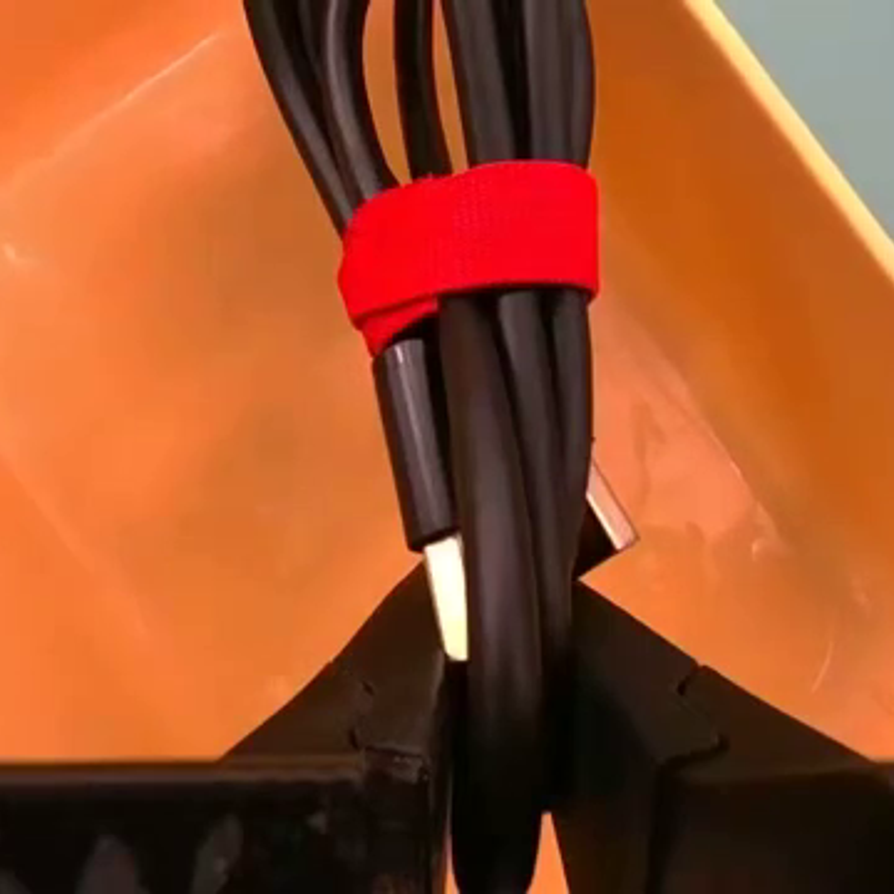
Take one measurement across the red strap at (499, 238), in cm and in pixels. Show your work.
Actual size ≈ 2.8 cm
Opposite edges: (338, 281), (597, 213)
Apparent size = √((597 − 338)² + (281 − 213)²) = 268 px
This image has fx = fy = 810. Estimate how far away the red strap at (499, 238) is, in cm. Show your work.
Depth = focal length × actual size / apparent size = 810 × 2.8 / 268 = 8.5 cm
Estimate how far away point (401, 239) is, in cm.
8.0
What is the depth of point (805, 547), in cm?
15.0
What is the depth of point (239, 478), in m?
0.150
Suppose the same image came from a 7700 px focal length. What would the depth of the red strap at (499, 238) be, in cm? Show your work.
Depth = focal length × actual size / apparent size = 7700 × 2.8 / 268 = 80.4 cm
